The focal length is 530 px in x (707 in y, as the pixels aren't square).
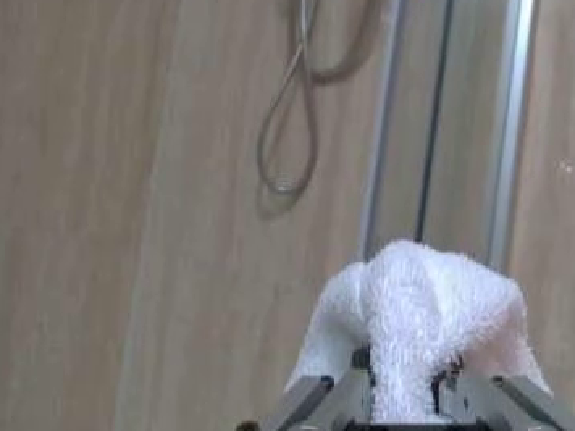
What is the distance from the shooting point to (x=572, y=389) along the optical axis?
0.660m

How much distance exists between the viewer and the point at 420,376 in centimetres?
18.9

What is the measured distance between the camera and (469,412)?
16.5 centimetres

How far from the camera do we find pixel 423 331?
7.80 inches

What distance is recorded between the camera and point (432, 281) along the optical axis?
8.21 inches

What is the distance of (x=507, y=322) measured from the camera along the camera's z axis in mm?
208
